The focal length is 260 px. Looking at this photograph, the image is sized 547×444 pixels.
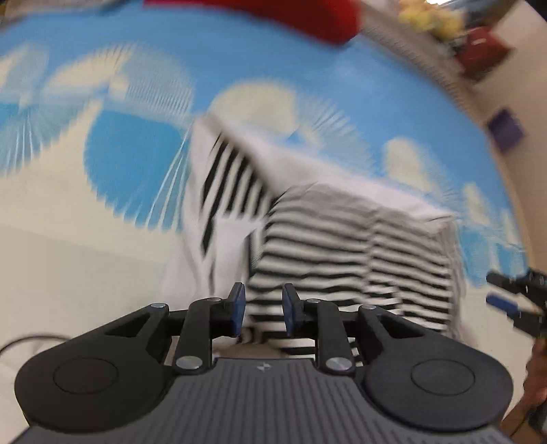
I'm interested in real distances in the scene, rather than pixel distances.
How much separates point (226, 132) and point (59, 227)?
0.218 m

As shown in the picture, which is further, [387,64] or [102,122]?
[387,64]

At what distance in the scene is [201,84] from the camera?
1.083 feet

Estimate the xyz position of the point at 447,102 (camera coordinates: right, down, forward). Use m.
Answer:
(0.739, -0.517, 0.759)

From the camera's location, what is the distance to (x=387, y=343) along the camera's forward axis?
0.066 m

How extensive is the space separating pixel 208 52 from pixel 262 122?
0.192 meters

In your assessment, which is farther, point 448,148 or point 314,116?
point 448,148

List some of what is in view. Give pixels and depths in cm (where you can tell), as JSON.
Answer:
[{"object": "red cloth", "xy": [273, 17], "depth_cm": 47.3}, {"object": "black-and-white striped small garment", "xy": [342, 246]}, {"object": "red box", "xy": [482, 47]}]

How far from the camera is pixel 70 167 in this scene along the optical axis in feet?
0.719

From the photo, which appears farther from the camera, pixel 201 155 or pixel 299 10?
pixel 299 10

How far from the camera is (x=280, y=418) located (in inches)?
1.66

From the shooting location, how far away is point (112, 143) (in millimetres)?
248

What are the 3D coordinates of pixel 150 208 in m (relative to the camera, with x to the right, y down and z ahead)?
(-0.119, -0.020, 0.240)

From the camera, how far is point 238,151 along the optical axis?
0.903ft

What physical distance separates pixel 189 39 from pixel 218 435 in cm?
53.7

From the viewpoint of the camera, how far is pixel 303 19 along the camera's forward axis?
474 mm

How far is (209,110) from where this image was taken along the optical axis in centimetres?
31.5

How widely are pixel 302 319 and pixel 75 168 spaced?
0.282m
